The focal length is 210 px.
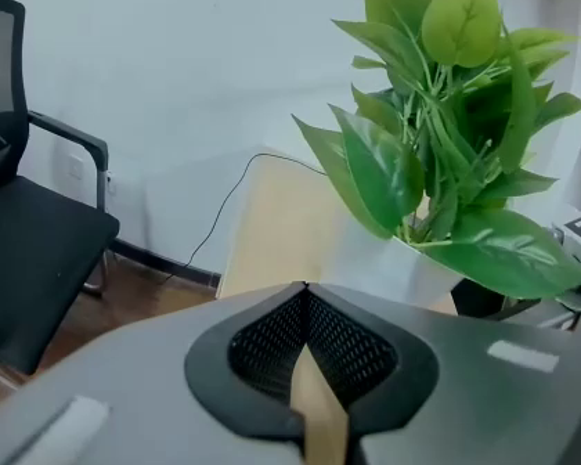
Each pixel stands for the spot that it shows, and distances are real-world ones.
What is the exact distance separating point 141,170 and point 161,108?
0.247m

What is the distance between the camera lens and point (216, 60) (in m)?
0.506

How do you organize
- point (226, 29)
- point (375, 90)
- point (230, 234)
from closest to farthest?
1. point (226, 29)
2. point (375, 90)
3. point (230, 234)

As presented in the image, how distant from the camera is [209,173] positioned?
70.9 cm

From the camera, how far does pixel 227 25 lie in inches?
17.54

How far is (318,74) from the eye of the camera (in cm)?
55.8

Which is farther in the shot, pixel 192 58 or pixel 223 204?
pixel 223 204

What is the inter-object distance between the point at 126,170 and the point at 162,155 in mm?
175

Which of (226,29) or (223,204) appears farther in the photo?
(223,204)

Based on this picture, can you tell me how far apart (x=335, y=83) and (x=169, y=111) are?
1.913ft

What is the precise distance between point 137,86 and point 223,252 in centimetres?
71.8

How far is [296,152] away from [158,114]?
1.682ft

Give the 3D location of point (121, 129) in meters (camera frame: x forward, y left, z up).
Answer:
(0.585, 0.629, 0.343)

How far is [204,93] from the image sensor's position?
56.2 centimetres

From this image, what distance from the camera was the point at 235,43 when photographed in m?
0.483

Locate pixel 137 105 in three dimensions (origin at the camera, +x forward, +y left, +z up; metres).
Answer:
(0.551, 0.546, 0.412)

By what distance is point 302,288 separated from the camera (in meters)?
0.109

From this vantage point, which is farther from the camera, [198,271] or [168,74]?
[198,271]

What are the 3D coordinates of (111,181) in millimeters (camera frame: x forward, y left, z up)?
(681, 721, 167)

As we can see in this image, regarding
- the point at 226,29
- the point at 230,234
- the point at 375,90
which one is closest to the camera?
the point at 226,29

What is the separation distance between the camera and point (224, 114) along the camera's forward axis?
0.607 m

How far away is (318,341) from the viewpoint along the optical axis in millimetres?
106

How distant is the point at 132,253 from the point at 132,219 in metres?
0.171
